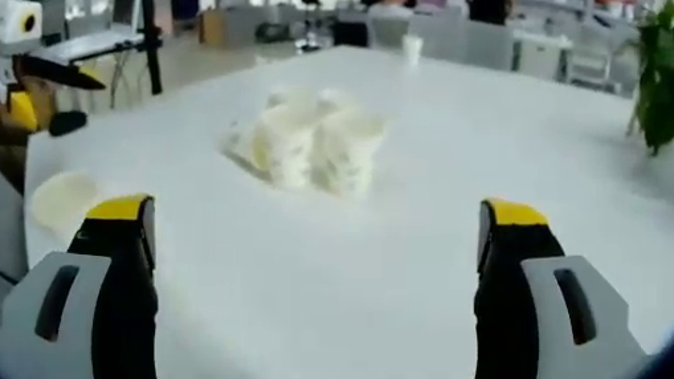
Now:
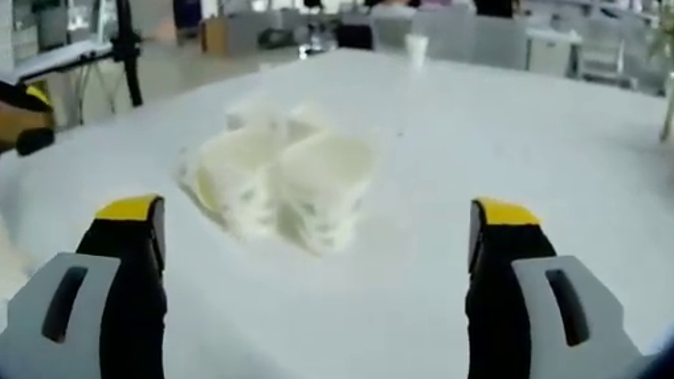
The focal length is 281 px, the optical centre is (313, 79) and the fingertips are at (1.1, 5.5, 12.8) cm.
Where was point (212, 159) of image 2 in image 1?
[271, 123]
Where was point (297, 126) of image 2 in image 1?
[326, 104]
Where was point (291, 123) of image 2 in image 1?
[320, 103]
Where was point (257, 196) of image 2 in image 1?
[303, 151]
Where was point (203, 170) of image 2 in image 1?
[261, 131]
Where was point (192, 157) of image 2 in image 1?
[247, 125]
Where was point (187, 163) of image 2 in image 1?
[240, 131]
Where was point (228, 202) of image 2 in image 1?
[280, 157]
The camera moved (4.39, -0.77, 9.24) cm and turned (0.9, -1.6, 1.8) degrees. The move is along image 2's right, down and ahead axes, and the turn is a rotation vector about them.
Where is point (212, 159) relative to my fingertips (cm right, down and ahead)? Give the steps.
Same point in image 1: (271, 123)
Lens distortion: too large to triangulate
Estimated depth ≈ 21.2 cm
Right of the camera ≈ -8.2 cm
Down from the camera ≈ 6.6 cm
Offset = (right, down, depth) - fingertips = (-8.2, 6.6, 21.2) - (1.1, 5.5, 12.8) = (-9.3, 1.1, 8.4) cm
If I closed now, would that point be between the fingertips? no
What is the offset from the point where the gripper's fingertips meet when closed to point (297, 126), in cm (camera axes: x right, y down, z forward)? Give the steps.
Same point in image 1: (326, 104)
Lens distortion: small
Without the rotation = (326, 104) rotated by (-0.9, 1.6, -1.8) degrees = (335, 108)
Shift in x = 335 - 297 = 38 px
Pixels from centre = 335 - 313 = 22 px
Depth = (focal length × move right - pixels from centre × move ahead) / shift = (281 × 4.39 - 22 × 9.24) / 38 = (1233.59 - 203.28) / 38 = 1030.31 / 38 = 27.1 cm
Right of the camera = (x - centre x) × depth / focal length = (297 - 313) × 27.1 / 281 = -1.5 cm
Down from the camera = (y - centre y) × depth / focal length = (126 - 79) × 27.1 / 281 = 4.5 cm
Offset = (right, down, depth) - fingertips = (-1.5, 4.5, 27.1) - (1.1, 5.5, 12.8) = (-2.6, -1.0, 14.3) cm
If I closed now, would that point be between the fingertips? no
